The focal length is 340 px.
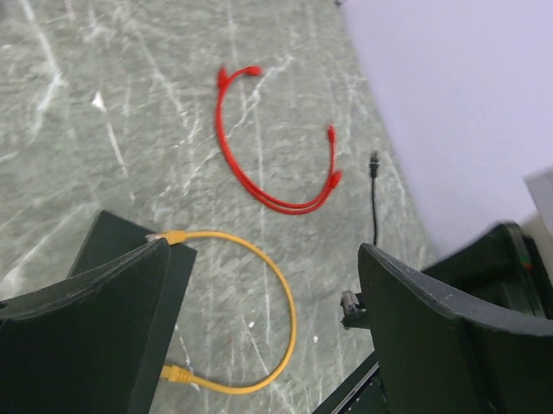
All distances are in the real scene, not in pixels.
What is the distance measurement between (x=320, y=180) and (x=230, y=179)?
0.177 meters

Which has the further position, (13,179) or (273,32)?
(273,32)

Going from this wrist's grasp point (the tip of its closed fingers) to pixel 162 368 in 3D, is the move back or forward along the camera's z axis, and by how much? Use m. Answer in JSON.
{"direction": "forward", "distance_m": 0.145}

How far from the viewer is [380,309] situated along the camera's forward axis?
11.7cm

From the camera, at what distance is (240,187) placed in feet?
1.448

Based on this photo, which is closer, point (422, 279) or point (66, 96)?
point (422, 279)

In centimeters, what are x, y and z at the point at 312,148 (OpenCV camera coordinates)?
(6.2, -10.1, 56.4)

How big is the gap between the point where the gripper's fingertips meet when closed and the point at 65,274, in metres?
0.227

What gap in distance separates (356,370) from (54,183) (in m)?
0.447

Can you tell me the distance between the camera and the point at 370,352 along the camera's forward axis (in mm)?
515

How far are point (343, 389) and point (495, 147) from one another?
0.541 meters

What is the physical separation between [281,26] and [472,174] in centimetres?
48.5

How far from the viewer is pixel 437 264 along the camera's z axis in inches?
8.98

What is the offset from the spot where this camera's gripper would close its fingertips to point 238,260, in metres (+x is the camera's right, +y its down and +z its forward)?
(-0.039, 0.043, 0.258)

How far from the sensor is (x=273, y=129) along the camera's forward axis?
1.692ft

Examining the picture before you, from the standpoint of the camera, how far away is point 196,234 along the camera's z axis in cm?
35.6

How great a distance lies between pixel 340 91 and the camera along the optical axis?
677 millimetres

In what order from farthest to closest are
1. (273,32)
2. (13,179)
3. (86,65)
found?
(273,32) → (86,65) → (13,179)

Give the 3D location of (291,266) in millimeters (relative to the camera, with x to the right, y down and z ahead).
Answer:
(22, 78, 460)

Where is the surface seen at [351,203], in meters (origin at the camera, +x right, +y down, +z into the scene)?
(0.133, -0.011, 0.593)

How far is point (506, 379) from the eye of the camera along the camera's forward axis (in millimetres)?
57

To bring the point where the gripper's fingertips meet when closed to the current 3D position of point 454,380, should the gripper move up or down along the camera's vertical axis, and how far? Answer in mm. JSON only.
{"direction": "down", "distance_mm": 18}

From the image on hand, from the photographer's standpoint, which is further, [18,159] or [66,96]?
[66,96]

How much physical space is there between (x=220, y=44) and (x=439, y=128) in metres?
0.495

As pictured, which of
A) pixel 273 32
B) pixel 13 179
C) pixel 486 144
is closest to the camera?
pixel 13 179

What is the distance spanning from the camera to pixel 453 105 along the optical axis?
2.281ft

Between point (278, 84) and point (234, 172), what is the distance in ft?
0.675
